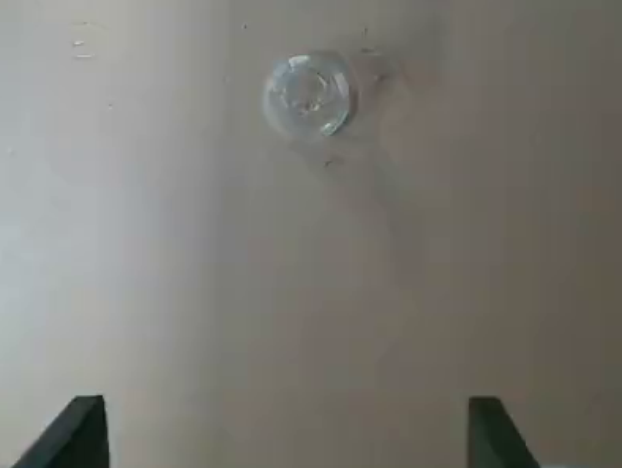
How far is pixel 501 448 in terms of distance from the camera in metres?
0.118

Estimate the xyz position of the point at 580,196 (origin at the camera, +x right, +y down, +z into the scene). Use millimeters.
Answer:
(275, -38, 616)

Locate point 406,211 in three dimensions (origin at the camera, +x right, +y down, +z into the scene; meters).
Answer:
(0.097, -0.024, 0.621)

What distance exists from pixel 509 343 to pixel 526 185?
6.56 inches

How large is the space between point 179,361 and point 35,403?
16.0 cm

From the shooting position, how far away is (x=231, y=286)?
25.10 inches

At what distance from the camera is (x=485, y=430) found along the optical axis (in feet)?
0.417

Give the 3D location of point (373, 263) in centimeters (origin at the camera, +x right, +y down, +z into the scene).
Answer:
(6.4, 2.9, 63.1)

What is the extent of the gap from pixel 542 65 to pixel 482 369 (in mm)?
318

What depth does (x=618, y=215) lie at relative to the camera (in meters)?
0.618

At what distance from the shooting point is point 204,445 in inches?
26.31

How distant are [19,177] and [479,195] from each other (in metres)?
0.466

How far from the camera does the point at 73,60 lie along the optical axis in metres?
0.599

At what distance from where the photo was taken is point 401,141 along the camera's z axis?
1.996ft

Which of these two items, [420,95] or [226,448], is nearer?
[420,95]

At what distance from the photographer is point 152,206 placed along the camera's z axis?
2.047 ft

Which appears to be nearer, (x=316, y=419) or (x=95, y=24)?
(x=95, y=24)

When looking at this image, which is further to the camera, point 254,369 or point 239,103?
point 254,369

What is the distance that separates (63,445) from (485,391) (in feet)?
1.947

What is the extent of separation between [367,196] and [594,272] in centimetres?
25.0

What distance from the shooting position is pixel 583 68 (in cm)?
59.3
